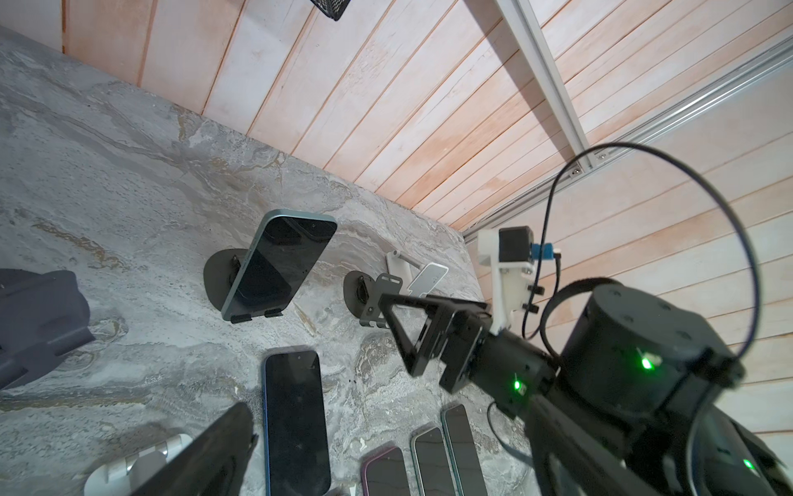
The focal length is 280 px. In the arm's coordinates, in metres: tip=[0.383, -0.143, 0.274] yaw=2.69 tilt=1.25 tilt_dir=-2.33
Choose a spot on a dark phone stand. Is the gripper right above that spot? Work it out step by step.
Dark phone stand: pixel (221, 267)
Spot straight below the gripper: (187, 466)
Gap right in the image ≈ -0.035 m (measured in the arm's xy plane; from this camera angle, the point appears right of the landing spot)
Gap up in the image ≈ 0.181 m
Image right, in the arm's axes = (cos(yaw), sin(yaw)) = (cos(2.69), sin(2.69)) = (-0.900, 0.436)
Image up, in the arm's axes = (-sin(yaw), cos(yaw)) = (-0.436, -0.900)
Move = gap right × image right + gap up × image up = -0.035 × (-0.900, 0.436) + 0.181 × (-0.436, -0.900) = (-0.047, -0.178) m
New position = tip + move = (0.383, -0.143) + (-0.047, -0.178) = (0.336, -0.321) m
Distance to move = √((-0.047)² + (-0.178)²) = 0.184 m
Lined up (within 0.02 m)? 0.184 ≥ 0.02, so no
